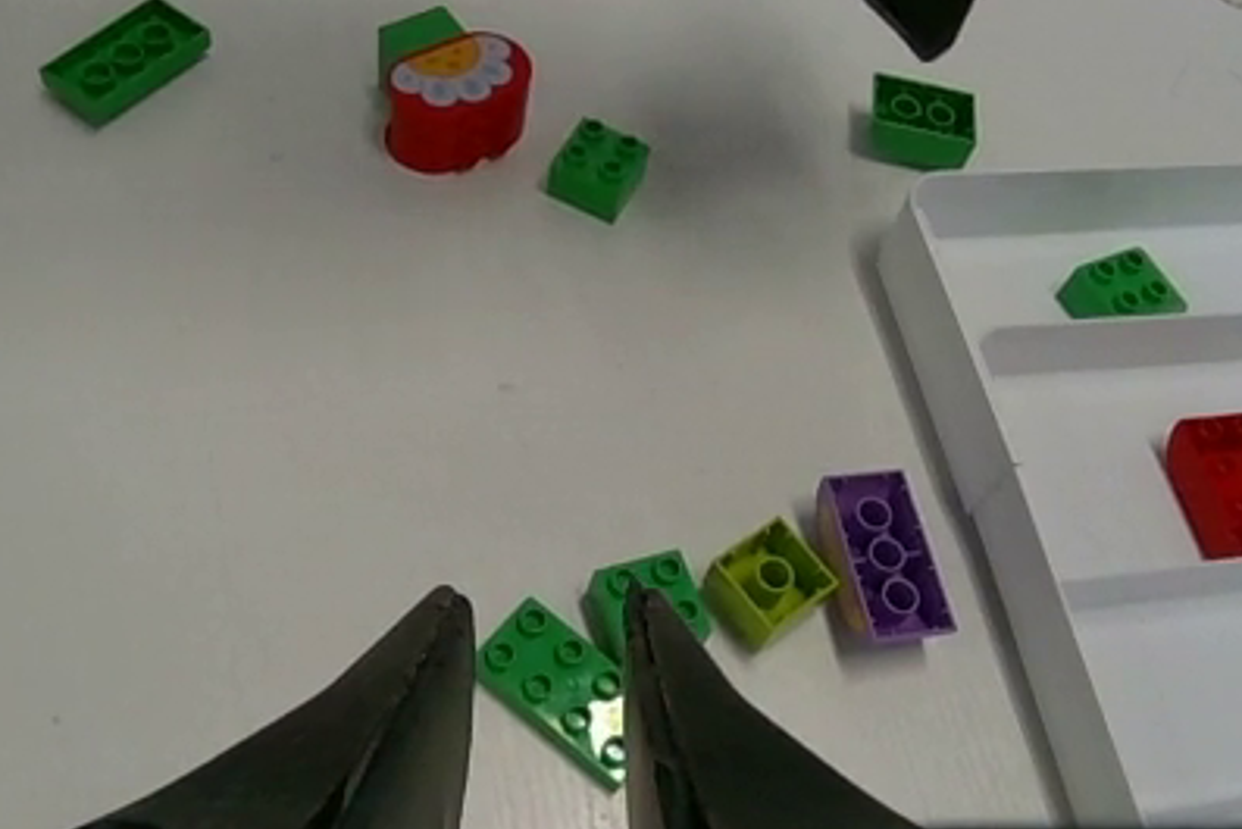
> If the green brick at (539, 664) were nudged slightly to the left from the camera's view, would the green brick at (539, 664) and the green square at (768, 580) end up further apart or closer together?
Further apart
> If you scanned the image starting at its right edge, which would you reach last, the green square or the green brick at (539, 664)?
The green brick
> After rotating the image 180 degrees, would the green brick at (539, 664) be shown lower than the red lego at (461, 89)?
No
